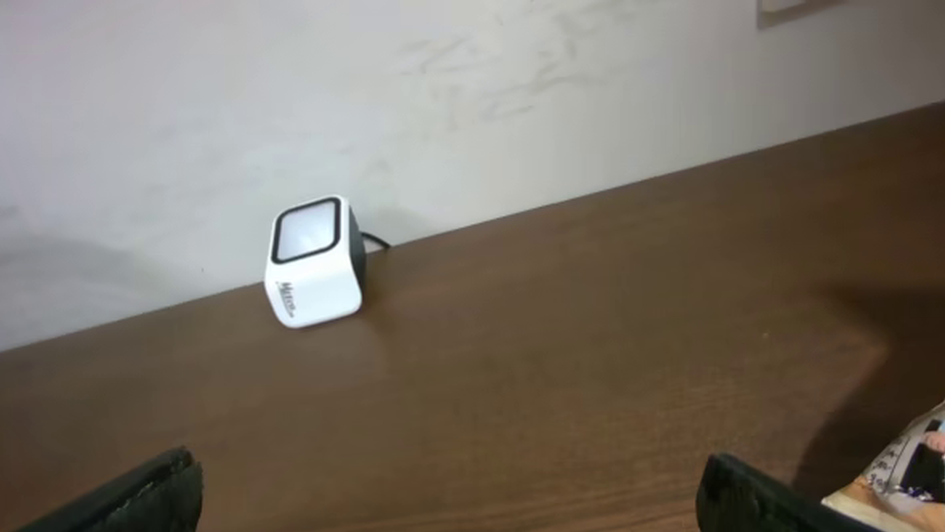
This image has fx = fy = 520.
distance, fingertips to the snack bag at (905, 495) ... 213 mm.
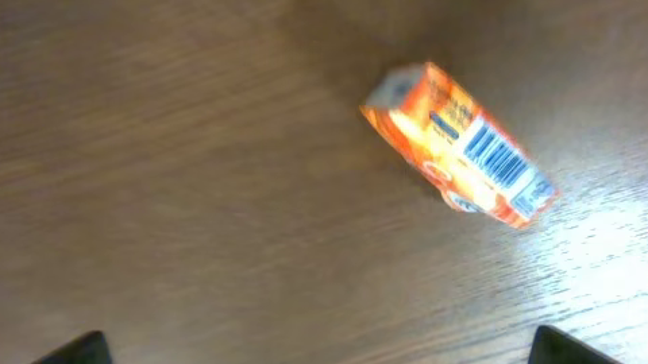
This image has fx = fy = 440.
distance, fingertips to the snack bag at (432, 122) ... 94 mm.
